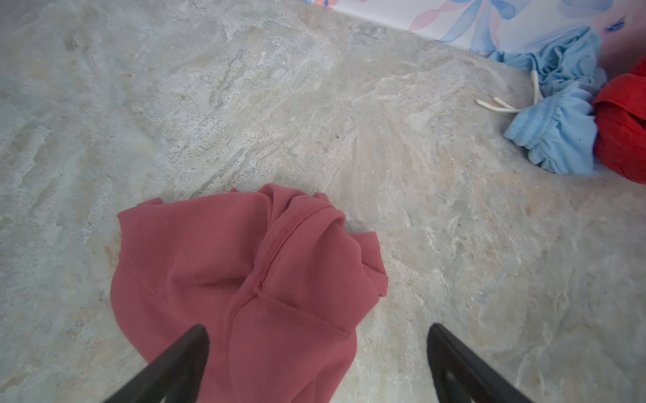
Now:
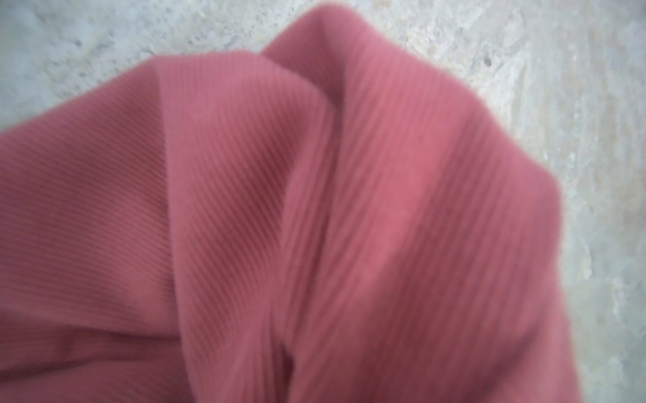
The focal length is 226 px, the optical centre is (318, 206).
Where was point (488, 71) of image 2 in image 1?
[338, 140]
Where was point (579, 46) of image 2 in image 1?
[383, 126]
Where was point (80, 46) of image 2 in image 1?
[178, 147]
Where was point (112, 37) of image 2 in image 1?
[189, 144]
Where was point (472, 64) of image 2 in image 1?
[329, 138]
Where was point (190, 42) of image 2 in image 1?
[214, 142]
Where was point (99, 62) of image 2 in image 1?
[184, 152]
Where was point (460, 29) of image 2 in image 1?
[323, 126]
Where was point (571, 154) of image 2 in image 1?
[387, 170]
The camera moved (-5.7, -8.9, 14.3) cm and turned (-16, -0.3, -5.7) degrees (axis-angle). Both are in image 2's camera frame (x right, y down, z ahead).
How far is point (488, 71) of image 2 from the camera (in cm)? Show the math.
In image 1: (338, 140)
Lens distortion: small, but non-square pixels can throw off triangulation
Depth: about 13.0 cm
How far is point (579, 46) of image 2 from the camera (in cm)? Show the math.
In image 1: (383, 126)
Lens distortion: small, but non-square pixels can throw off triangulation
Depth: about 14.6 cm
